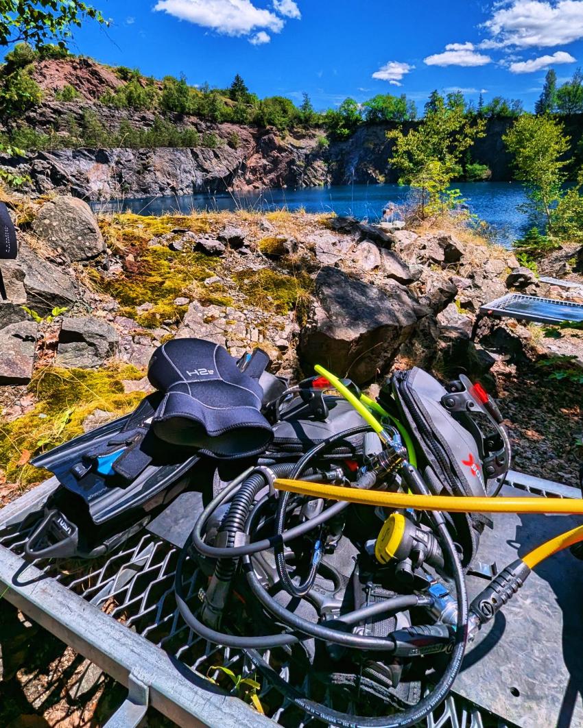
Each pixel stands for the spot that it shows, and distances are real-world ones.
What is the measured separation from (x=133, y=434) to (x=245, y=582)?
2.37 feet

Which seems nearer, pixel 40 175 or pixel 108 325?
pixel 108 325

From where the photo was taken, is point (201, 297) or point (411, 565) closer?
point (411, 565)

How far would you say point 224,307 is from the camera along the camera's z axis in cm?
379

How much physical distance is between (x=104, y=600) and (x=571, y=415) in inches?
188

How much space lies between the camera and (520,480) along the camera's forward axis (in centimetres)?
185

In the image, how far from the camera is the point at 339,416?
1779mm

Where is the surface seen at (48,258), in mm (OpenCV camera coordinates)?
(-2319, -1004, 3535)

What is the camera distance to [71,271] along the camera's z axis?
11.7 feet

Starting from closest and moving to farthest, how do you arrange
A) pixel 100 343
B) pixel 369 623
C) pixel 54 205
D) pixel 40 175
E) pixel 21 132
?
pixel 369 623 → pixel 100 343 → pixel 54 205 → pixel 40 175 → pixel 21 132

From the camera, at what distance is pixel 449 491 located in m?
1.32

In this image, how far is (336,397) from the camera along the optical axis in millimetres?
2000

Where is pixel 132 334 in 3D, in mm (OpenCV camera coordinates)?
(-1427, -261, 3316)

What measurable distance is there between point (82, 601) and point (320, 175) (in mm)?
72152

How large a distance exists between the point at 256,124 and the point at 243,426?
76106 mm

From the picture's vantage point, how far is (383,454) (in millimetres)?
1283

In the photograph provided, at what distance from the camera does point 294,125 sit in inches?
2702

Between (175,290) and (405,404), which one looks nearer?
(405,404)

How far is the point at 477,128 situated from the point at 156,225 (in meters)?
11.6

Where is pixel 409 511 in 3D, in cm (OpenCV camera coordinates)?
(38, 48, 121)

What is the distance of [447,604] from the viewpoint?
102 centimetres

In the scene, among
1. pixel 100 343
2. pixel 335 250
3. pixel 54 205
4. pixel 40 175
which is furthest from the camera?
pixel 40 175

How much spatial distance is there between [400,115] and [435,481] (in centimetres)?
8214
